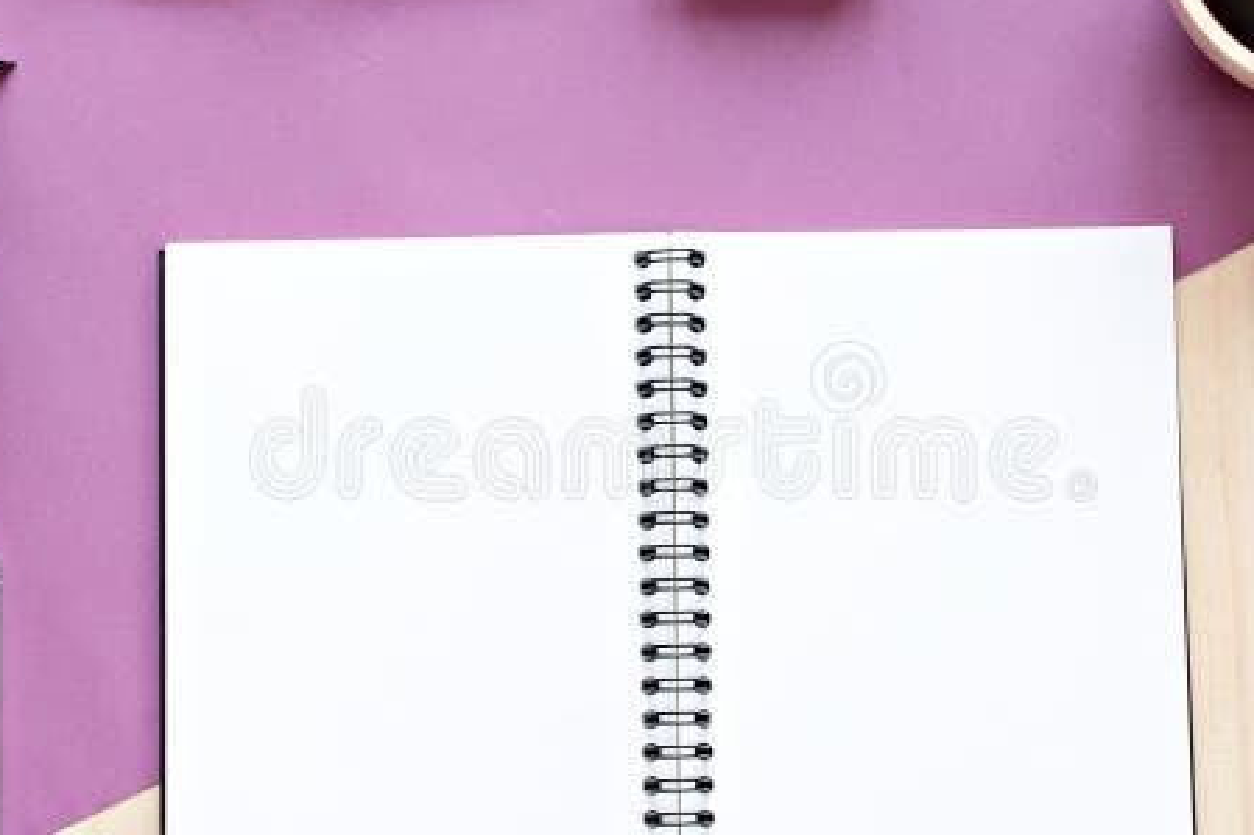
From this vantage point, how far off is the blank white page at <403, 629>?
A: 33 centimetres
B: 11 centimetres
C: 19 centimetres
D: 56 centimetres
Answer: D
